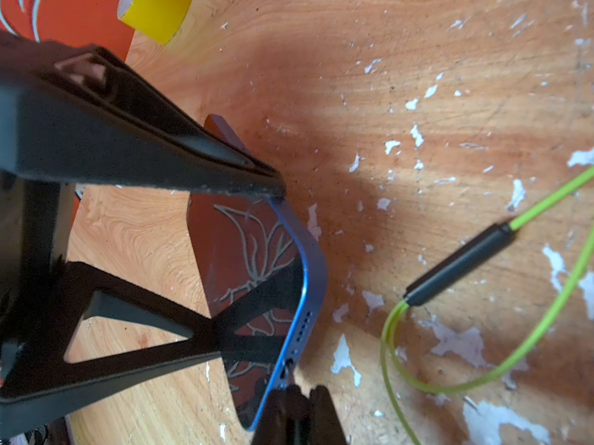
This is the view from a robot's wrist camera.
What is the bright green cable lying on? a worn wooden surface
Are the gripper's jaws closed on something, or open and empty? closed on an object
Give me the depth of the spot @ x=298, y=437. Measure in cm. 8.4
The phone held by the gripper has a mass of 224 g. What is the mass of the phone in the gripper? 224 g
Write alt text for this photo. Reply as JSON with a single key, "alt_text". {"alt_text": "A black gripper holds a blue-edged phone over a worn wooden surface, with a bright green cable to the right."}
